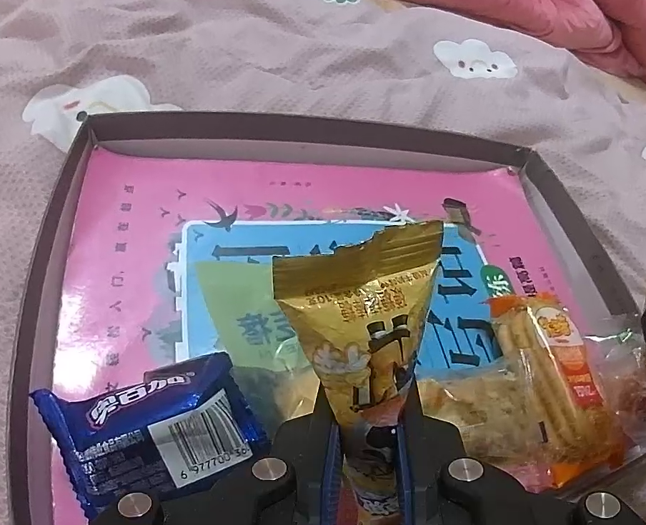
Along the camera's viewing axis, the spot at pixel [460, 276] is 23 cm out.
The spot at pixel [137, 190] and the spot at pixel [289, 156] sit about 9 cm from each other.
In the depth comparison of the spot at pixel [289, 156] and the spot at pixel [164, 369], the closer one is the spot at pixel [164, 369].
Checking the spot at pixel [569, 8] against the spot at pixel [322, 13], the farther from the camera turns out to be the spot at pixel [569, 8].
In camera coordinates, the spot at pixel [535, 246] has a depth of 26 cm.
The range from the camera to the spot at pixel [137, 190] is 22 cm.
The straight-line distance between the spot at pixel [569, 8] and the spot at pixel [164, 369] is 90 cm.
